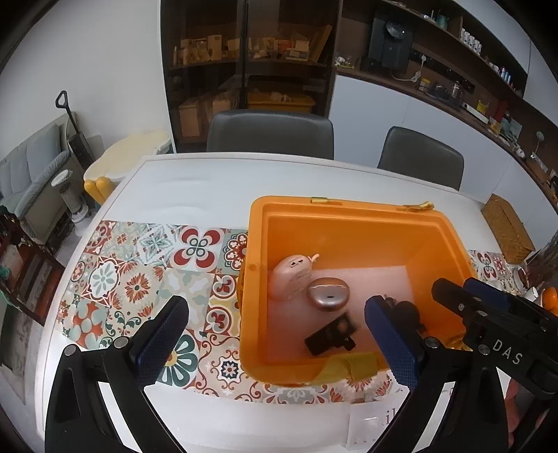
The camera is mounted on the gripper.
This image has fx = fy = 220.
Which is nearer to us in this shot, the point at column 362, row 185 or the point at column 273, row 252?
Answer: The point at column 273, row 252
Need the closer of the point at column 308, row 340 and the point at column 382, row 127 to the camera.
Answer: The point at column 308, row 340
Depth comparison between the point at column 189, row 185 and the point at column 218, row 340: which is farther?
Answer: The point at column 189, row 185
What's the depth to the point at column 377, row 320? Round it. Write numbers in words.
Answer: Nine centimetres
